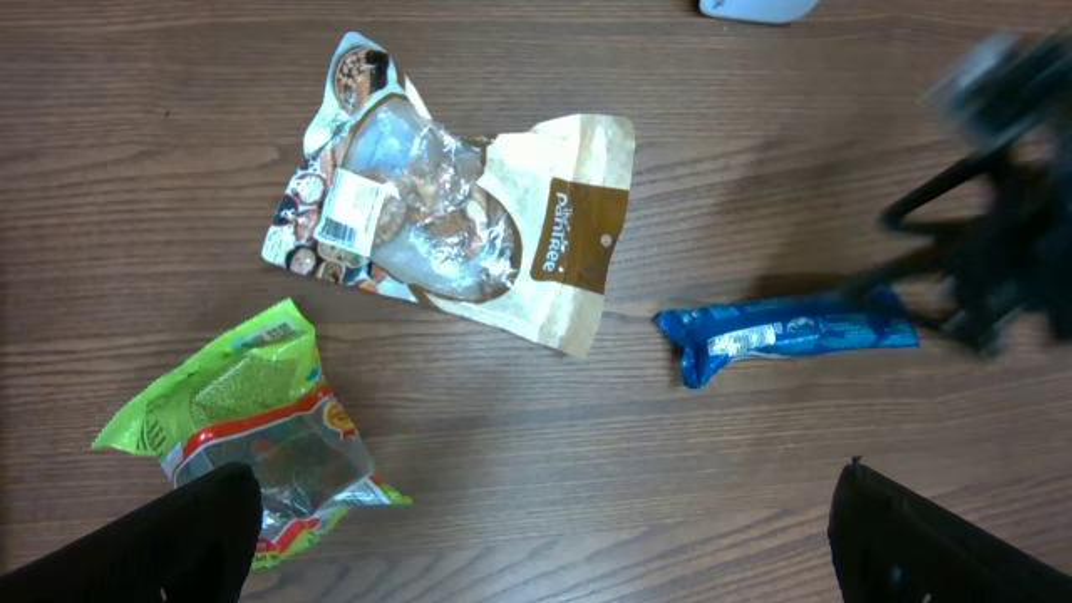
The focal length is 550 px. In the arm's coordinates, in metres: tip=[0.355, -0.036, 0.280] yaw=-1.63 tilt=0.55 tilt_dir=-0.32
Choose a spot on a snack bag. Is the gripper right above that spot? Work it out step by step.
Snack bag: at (432, 218)
Where the gripper would land: (471, 380)
Error right in the image ≈ -0.028 m
Error up in the image ≈ 0.106 m
Image right, in the arm's axes = (cos(yaw), sin(yaw)) = (cos(-1.63), sin(-1.63)) = (-0.059, -0.998)
Image up, in the arm's axes = (-sin(yaw), cos(yaw)) = (0.998, -0.059)
Move = error right × image right + error up × image up = -0.028 × (-0.059, -0.998) + 0.106 × (0.998, -0.059) = (0.107, 0.022) m
New position = tip + move = (0.355, -0.036) + (0.107, 0.022) = (0.462, -0.014) m
Distance to move = √(0.107² + 0.022²) = 0.109 m
Lined up (within 0.02 m)? 0.109 ≥ 0.02, so no
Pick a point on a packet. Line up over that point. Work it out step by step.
Packet: at (788, 327)
Where the gripper would land: (471, 380)
Error right in the image ≈ 0.215 m
Error up in the image ≈ 0.040 m
Image right, in the arm's axes = (cos(yaw), sin(yaw)) = (cos(-1.63), sin(-1.63)) = (-0.059, -0.998)
Image up, in the arm's axes = (-sin(yaw), cos(yaw)) = (0.998, -0.059)
Move = error right × image right + error up × image up = 0.215 × (-0.059, -0.998) + 0.040 × (0.998, -0.059) = (0.027, -0.217) m
New position = tip + move = (0.355, -0.036) + (0.027, -0.217) = (0.382, -0.253) m
Distance to move = √(0.027² + (-0.217)²) = 0.219 m
Lined up already (within 0.02 m)? 0.219 ≥ 0.02, so no
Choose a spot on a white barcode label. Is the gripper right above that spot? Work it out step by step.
White barcode label: at (359, 193)
Where the gripper would land: (471, 380)
Error right in the image ≈ -0.074 m
Error up in the image ≈ 0.118 m
Image right, in the arm's axes = (cos(yaw), sin(yaw)) = (cos(-1.63), sin(-1.63)) = (-0.059, -0.998)
Image up, in the arm's axes = (-sin(yaw), cos(yaw)) = (0.998, -0.059)
Move = error right × image right + error up × image up = -0.074 × (-0.059, -0.998) + 0.118 × (0.998, -0.059) = (0.122, 0.067) m
New position = tip + move = (0.355, -0.036) + (0.122, 0.067) = (0.477, 0.031) m
Distance to move = √(0.122² + 0.067²) = 0.139 m
Lined up (within 0.02 m)? 0.139 ≥ 0.02, so no
